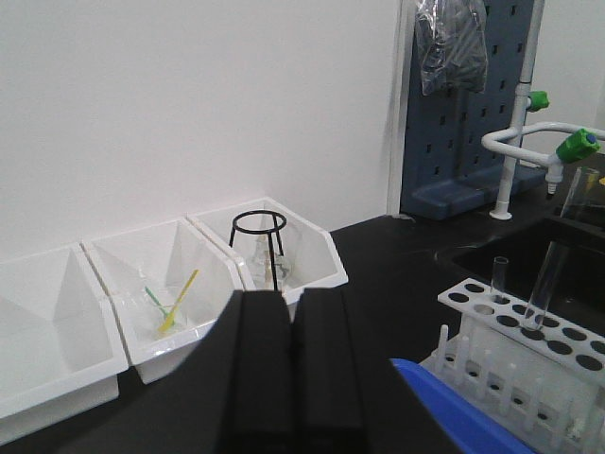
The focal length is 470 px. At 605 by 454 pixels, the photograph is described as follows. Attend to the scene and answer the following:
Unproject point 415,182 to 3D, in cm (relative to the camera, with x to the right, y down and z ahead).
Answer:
(26.6, -5.5, 100.9)

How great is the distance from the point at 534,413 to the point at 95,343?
0.496 metres

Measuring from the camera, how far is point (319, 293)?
4.43 inches

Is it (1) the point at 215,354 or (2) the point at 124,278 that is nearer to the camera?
(1) the point at 215,354

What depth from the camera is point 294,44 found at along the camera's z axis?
77.6cm

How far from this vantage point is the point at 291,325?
0.105m

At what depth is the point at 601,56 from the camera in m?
1.362

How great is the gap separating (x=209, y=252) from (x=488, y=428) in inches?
15.45

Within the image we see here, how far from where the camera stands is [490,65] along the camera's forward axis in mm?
1030

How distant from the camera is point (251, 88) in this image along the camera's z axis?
2.484ft

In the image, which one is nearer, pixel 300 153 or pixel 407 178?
pixel 300 153

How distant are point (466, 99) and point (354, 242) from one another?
413 mm

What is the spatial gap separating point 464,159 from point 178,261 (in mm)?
705

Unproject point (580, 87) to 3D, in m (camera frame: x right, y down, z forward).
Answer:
(0.831, -0.347, 1.353)

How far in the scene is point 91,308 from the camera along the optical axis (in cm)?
56.4

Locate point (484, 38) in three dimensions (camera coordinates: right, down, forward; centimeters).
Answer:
(37.3, -32.9, 91.0)

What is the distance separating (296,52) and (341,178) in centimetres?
26.6

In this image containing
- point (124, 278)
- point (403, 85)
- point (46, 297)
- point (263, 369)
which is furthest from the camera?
point (403, 85)

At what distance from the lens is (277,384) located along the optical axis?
0.082 metres

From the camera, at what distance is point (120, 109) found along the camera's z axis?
65.3 cm

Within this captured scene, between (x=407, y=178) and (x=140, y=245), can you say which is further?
(x=407, y=178)

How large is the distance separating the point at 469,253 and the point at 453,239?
0.154ft

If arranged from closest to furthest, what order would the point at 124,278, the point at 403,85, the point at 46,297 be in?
the point at 46,297 → the point at 124,278 → the point at 403,85
